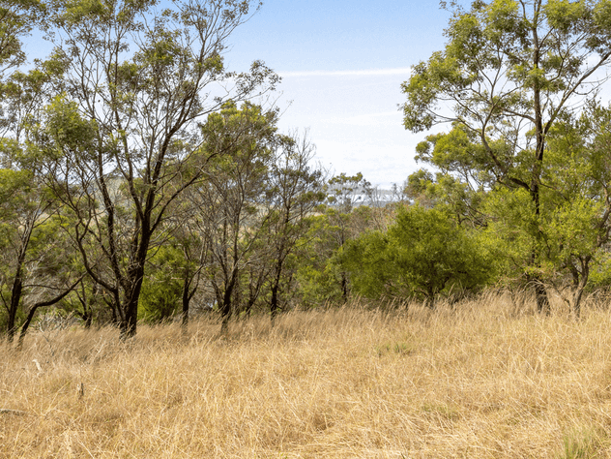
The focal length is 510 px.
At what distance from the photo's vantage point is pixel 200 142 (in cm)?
1494

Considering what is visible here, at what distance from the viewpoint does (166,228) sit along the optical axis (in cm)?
1795

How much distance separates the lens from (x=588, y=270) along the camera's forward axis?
12.9m

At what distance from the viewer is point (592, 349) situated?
239 inches

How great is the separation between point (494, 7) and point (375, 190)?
2149cm

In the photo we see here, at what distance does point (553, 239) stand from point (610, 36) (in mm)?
5382

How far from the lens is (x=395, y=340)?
28.9 feet

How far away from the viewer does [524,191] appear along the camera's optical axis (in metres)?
11.9

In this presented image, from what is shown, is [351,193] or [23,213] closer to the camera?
[23,213]

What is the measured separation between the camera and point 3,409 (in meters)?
6.77

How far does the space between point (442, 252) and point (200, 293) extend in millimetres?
11632

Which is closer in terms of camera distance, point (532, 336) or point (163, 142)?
point (532, 336)

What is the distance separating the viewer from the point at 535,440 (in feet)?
13.1

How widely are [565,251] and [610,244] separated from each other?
7.82 m

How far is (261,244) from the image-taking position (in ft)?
57.2

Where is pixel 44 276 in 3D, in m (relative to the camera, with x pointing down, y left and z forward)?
(1.44, 8.31, 18.88)

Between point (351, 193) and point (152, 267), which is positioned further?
point (351, 193)

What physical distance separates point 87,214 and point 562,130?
42.2ft

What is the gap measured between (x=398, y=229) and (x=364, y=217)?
13165 millimetres

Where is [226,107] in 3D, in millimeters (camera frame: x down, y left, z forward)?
(-3357, 2008, 14286)

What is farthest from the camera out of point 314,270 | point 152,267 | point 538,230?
point 314,270

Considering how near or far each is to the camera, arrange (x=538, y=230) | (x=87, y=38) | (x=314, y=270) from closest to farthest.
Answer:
(x=538, y=230), (x=87, y=38), (x=314, y=270)

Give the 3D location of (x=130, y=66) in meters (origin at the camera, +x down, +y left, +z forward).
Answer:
(-4.20, 4.27, 13.70)
